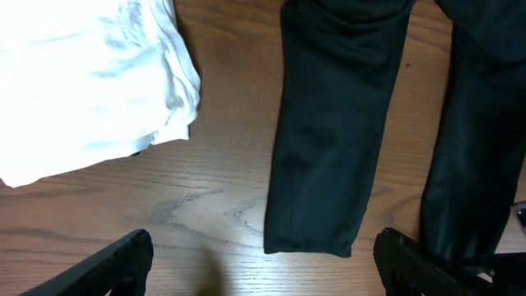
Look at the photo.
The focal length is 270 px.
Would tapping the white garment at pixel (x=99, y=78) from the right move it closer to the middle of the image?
no
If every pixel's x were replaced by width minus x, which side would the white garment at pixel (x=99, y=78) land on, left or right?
right
